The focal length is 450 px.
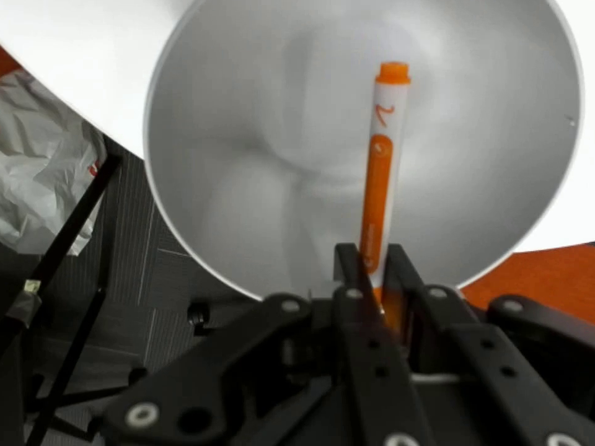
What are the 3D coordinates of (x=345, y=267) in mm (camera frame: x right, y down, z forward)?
(16, 15, 150)

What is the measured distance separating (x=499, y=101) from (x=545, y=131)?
27 mm

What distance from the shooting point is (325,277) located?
9.65 inches

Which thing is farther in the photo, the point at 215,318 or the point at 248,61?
the point at 215,318

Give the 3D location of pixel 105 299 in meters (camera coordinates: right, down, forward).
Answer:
(-0.613, 0.245, 1.437)

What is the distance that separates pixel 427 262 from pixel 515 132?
75 millimetres

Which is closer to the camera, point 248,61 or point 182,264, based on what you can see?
point 248,61

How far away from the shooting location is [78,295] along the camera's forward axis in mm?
1420

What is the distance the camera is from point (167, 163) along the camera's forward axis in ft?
0.61

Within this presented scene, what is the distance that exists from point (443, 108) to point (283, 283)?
12.2cm

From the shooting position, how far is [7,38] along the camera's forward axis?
211 mm

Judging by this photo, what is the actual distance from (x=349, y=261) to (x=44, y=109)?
0.89 metres

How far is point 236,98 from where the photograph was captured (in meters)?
0.22

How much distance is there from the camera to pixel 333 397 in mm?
92

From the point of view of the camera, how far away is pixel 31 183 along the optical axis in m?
0.83

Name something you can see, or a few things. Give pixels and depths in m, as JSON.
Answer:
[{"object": "silvery-grey bowl", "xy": [232, 155], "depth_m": 0.231}, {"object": "pen", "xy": [382, 180], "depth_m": 0.148}]

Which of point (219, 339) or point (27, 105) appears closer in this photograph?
point (219, 339)

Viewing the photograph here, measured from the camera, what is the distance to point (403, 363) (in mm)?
92
